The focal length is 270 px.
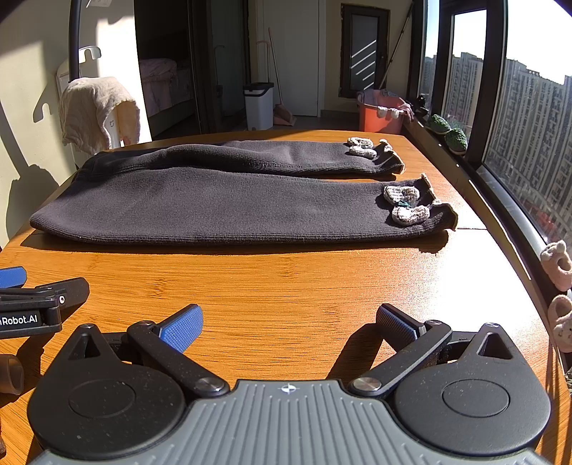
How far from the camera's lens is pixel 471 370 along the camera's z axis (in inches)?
2.06

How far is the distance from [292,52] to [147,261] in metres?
2.472

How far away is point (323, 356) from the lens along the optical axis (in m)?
0.136

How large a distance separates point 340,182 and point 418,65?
2467 millimetres

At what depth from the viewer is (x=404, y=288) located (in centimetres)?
17.0

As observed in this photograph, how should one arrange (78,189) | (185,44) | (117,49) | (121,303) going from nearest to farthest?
(121,303) → (78,189) → (117,49) → (185,44)

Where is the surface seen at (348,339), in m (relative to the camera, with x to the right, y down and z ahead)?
(0.034, 0.055, 0.143)

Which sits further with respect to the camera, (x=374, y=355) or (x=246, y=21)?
(x=246, y=21)

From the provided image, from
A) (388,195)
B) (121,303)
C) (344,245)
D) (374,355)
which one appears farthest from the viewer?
(388,195)

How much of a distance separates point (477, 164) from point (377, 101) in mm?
1128

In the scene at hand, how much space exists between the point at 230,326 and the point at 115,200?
214mm

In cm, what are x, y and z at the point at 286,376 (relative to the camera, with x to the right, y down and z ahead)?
(-0.1, 6.9, 12.8)

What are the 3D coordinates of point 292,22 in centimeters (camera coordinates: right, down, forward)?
(3.3, -195.7, 176.0)

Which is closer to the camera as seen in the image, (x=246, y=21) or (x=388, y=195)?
(x=388, y=195)

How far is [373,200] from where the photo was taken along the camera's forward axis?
9.44 inches

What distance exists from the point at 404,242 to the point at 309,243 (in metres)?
0.079

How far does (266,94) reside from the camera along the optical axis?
185.5cm

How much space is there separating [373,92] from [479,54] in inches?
43.54

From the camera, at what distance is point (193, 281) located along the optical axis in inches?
6.99

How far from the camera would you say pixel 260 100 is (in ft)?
6.040

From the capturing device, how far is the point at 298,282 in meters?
0.177

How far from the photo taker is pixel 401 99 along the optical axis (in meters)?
1.825

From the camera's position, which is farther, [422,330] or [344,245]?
[344,245]
